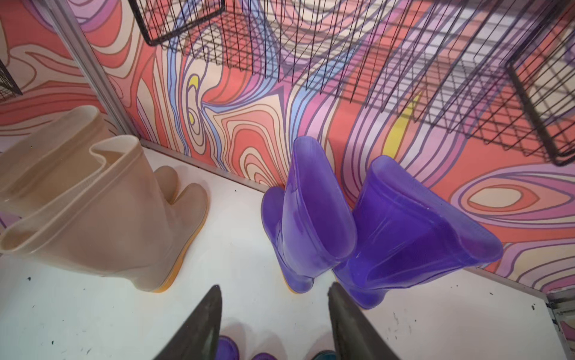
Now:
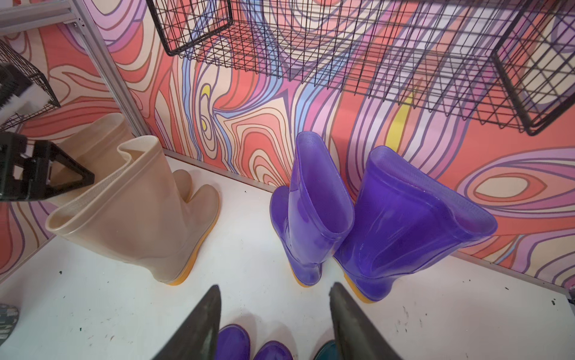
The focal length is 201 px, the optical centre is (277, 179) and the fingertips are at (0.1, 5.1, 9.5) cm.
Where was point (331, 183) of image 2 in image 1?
[329, 195]
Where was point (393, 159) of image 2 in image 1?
[394, 170]
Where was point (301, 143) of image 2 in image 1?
[298, 148]
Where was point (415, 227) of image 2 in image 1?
[415, 244]
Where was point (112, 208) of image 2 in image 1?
[84, 219]
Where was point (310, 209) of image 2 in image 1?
[307, 223]
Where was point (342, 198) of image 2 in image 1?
[342, 214]
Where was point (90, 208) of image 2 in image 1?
[56, 222]
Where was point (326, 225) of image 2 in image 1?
[325, 244]
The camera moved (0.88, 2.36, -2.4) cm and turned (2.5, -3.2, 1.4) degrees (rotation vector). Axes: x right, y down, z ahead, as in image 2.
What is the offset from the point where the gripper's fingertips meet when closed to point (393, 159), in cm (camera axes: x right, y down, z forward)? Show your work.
In image 1: (394, 170)
Lens distortion: small
Corrected for the turn = (394, 170) rotated by (-2.5, 3.2, -1.4) degrees = (409, 176)
Shift in y = 176 - 159 = 17 px
Pixels from centre = 176 - 179 = -3 px
Depth = (focal length * move down - pixels from centre * move ahead) / shift = (201 * 2.36 - (-3) * (-2.4)) / 17 = (474.36 - 7.2) / 17 = 467.16 / 17 = 27.5 cm
Right of the camera ≈ 15.8 cm
Down from the camera ≈ -2.6 cm
Offset = (right, down, depth) - fingertips = (15.8, -2.6, 27.5) - (0.1, 5.1, 9.5) = (15.7, -7.7, 18.0) cm
Would closing now pinch that exact spot? no
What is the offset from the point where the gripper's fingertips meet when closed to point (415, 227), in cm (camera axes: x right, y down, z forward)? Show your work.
In image 1: (415, 244)
Lens distortion: small
Corrected for the turn = (415, 244) rotated by (-2.5, 3.2, -1.4) degrees = (436, 253)
Shift in y = 253 - 227 = 26 px
Pixels from centre = 253 - 179 = 74 px
Depth = (focal length * move down - pixels from centre * move ahead) / shift = (201 * 2.36 - 74 * (-2.4)) / 26 = (474.36 - (-177.6)) / 26 = 651.96 / 26 = 25.1 cm
Right of the camera ≈ 17.3 cm
Down from the camera ≈ 5.6 cm
Offset = (right, down, depth) - fingertips = (17.3, 5.6, 25.1) - (0.1, 5.1, 9.5) = (17.2, 0.5, 15.6) cm
Would closing now pinch that exact spot? no
